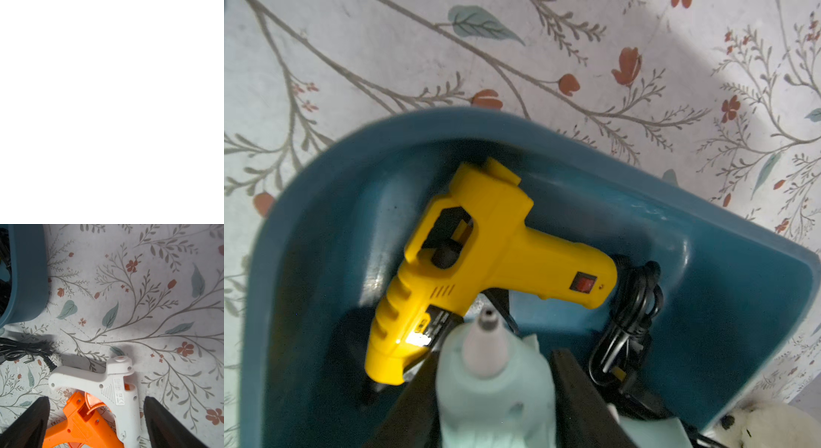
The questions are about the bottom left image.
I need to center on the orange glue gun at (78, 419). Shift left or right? left
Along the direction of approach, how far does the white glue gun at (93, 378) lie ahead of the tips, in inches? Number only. 2.0
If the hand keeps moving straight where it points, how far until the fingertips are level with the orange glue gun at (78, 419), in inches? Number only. 1.4
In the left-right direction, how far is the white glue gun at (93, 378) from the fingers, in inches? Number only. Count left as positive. 0.2
